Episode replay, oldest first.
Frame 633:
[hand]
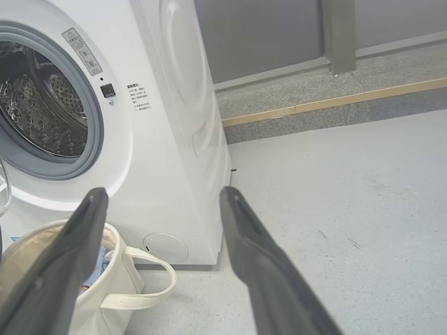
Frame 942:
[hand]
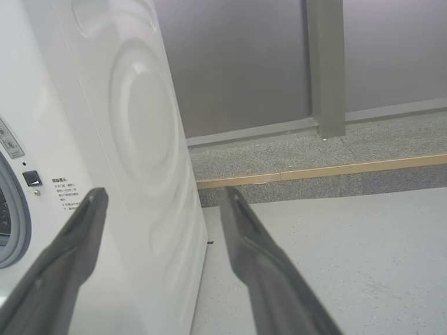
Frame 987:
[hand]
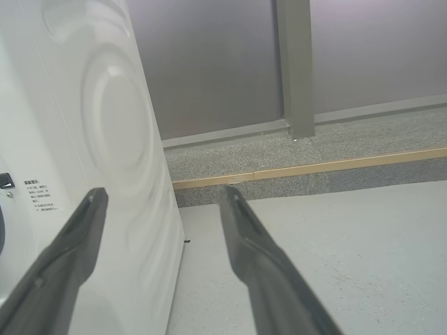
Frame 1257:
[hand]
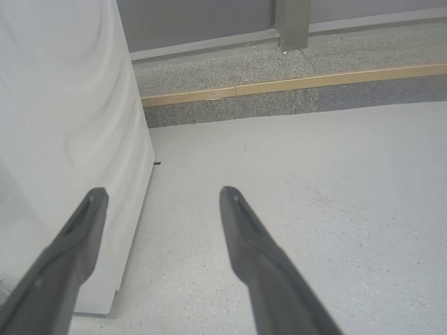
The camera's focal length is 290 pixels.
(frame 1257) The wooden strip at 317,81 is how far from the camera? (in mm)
~886 mm
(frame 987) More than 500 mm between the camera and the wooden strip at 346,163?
yes
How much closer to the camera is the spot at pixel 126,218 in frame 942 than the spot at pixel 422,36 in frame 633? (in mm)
862 mm
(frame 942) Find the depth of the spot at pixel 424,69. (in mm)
~1161 mm
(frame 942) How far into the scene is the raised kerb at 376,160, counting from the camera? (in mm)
~984 mm
